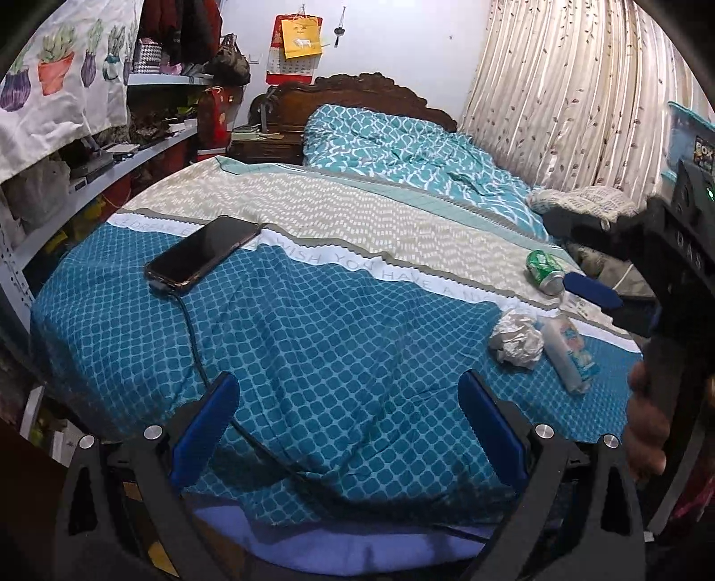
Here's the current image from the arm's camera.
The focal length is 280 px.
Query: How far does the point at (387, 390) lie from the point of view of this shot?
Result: 21.9 centimeters or so.
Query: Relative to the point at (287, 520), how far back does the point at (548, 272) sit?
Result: About 27.0 centimeters.
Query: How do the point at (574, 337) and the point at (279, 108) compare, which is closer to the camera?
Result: The point at (574, 337), I think.
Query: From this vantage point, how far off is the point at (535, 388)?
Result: It's about 24.8 centimeters away.
